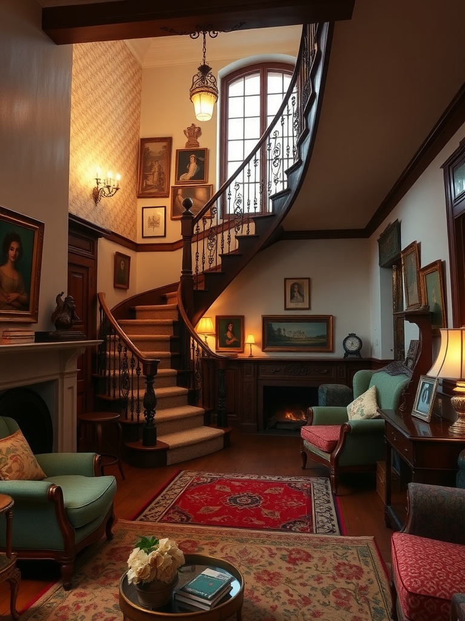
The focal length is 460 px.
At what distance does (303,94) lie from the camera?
4949 millimetres

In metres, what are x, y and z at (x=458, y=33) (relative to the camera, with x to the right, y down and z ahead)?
(1.40, -1.71, 2.85)

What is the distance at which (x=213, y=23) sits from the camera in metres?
3.63

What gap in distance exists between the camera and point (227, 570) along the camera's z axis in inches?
86.7

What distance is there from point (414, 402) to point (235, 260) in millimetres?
3485

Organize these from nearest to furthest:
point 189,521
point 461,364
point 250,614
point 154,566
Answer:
point 154,566 < point 250,614 < point 461,364 < point 189,521

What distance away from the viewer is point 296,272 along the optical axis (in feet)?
24.3

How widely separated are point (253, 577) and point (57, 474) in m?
1.51

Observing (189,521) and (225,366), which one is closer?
(189,521)

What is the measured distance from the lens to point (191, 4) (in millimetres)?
3492

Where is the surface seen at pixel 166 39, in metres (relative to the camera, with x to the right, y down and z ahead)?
(-1.17, -4.79, 8.15)

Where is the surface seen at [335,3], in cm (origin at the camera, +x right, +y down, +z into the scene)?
(65, -193, 290)

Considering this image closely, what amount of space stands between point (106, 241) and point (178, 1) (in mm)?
3653

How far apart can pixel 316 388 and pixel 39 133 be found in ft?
17.4

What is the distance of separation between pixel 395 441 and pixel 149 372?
264 cm

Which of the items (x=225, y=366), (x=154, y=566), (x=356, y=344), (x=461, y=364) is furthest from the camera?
(x=356, y=344)

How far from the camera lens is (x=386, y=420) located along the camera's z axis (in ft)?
11.5

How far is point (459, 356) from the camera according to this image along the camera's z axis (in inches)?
111

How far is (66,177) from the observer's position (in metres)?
4.31

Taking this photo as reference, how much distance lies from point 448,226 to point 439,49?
4.26 feet

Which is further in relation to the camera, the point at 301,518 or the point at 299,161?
the point at 299,161

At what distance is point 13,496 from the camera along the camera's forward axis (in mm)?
2562

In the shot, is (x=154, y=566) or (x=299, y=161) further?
(x=299, y=161)
